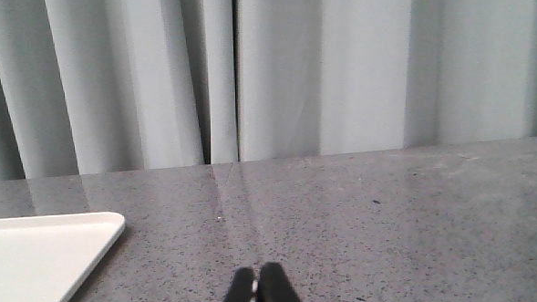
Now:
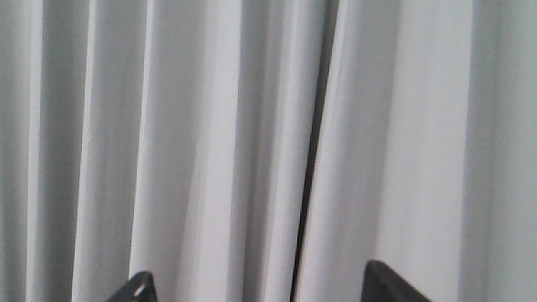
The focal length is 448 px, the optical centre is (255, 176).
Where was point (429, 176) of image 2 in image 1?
out of view
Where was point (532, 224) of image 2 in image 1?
out of view
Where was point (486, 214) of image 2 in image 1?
out of view
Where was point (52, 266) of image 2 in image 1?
out of view
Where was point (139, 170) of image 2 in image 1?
out of view
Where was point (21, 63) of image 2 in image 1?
out of view
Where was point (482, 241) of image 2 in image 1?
out of view
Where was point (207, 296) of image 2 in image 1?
out of view
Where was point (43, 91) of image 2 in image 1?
out of view
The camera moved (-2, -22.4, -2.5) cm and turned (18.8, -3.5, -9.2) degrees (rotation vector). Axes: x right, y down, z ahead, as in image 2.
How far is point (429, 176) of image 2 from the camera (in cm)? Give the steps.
Match in image 1: out of view, so can't triangulate
Depth: about 64.1 cm
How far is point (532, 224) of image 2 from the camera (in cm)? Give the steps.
Match in image 1: out of view, so can't triangulate
Depth: about 62.6 cm
